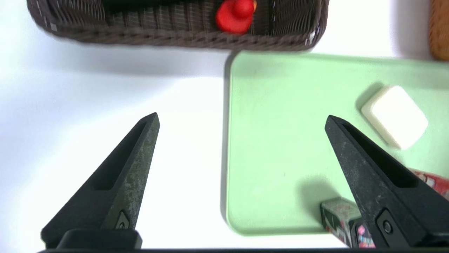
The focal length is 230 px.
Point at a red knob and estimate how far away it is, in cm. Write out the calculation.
Position in the image: (234, 16)
Edges: (215, 17), (252, 17)
Apparent size = 252 - 215 = 37 px
Actual size ≈ 4.8 cm
Depth = focal length * actual size / apparent size = 230 * 4.8 / 37 = 29.8 cm
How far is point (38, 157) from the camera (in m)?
0.30
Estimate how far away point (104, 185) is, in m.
0.08
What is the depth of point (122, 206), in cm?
7.6
